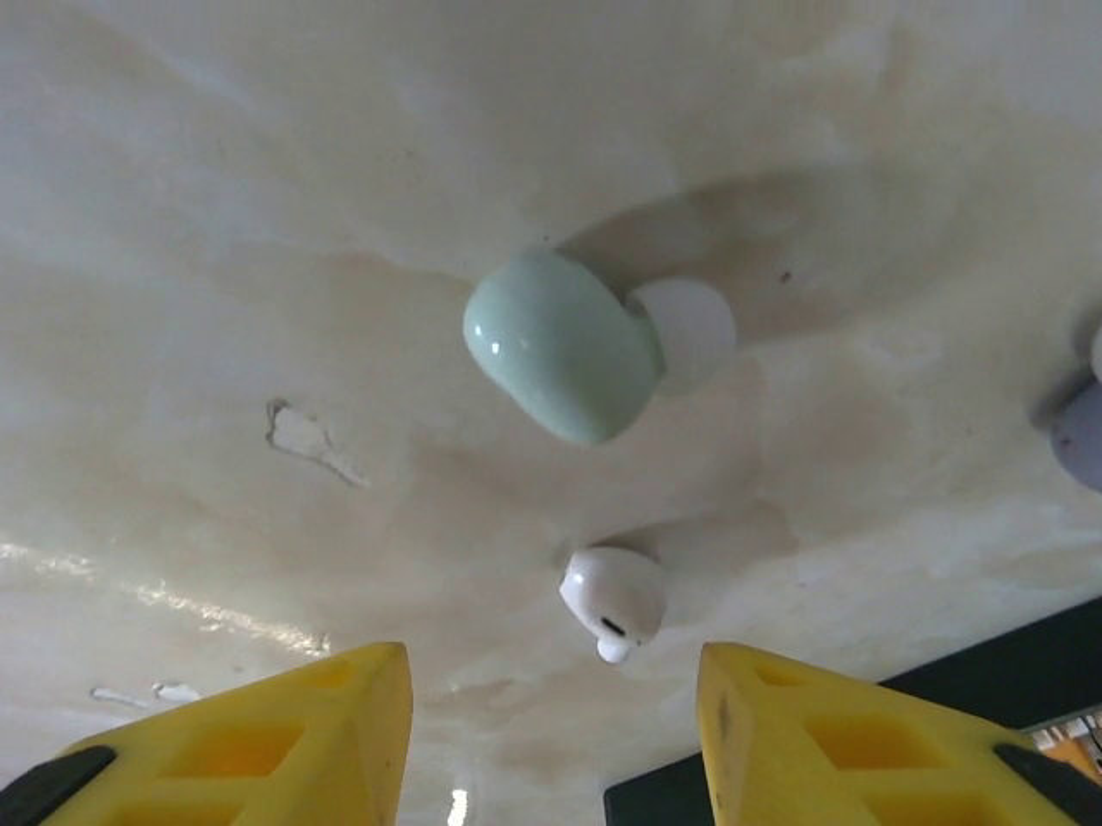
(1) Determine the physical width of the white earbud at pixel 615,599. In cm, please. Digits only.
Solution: 1.6
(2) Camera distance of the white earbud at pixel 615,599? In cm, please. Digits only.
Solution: 10.1
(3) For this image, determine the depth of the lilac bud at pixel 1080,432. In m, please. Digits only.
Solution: 0.088
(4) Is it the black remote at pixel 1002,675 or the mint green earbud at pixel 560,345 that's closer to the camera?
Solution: mint green earbud
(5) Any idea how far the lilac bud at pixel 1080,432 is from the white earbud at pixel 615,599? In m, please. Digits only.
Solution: 0.066
